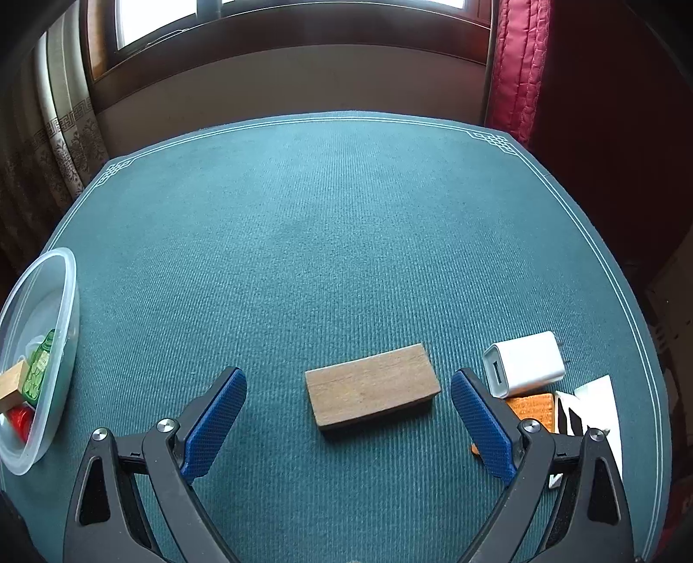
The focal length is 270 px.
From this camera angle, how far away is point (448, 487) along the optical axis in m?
0.096

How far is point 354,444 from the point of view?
0.111 meters

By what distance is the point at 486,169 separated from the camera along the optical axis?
0.853ft

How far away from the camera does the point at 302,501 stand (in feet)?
0.307

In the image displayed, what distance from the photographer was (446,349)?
138mm

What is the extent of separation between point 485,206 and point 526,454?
22.0cm

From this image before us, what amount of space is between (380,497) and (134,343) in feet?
0.564

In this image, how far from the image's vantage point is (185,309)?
0.149 meters

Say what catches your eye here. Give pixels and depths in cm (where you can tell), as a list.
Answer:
- white USB wall charger [524,364]: 10.9 cm
- clear plastic bowl [65,277]
- teal ribbed mat [329,243]: 18.1 cm
- orange block [535,409]: 9.4 cm
- green bottle [39,368]
- wooden block [371,392]: 11.2 cm

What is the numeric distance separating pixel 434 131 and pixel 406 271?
27.2 centimetres

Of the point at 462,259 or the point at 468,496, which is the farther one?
the point at 462,259

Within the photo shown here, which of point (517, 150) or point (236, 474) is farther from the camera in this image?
point (517, 150)

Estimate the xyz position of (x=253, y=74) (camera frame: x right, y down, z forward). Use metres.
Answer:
(-0.209, -0.491, 0.418)

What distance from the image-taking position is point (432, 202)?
0.212m

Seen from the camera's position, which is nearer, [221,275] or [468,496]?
[468,496]

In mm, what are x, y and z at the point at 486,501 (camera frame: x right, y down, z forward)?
(71, 105, 89)

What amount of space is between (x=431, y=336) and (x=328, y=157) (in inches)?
8.21

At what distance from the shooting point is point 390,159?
25.4 cm
